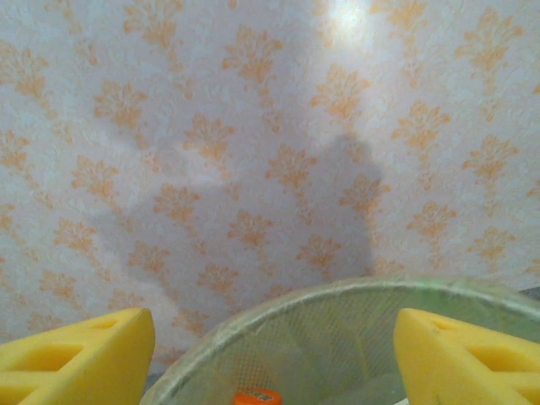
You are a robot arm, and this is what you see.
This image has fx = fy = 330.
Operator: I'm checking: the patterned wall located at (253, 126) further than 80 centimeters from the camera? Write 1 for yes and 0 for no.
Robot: 0
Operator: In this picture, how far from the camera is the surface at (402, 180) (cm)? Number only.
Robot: 37.6
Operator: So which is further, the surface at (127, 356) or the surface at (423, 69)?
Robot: surface at (423, 69)
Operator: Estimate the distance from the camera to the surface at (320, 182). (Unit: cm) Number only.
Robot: 37.7
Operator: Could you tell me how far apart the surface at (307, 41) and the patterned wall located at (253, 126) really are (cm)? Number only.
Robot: 9.7
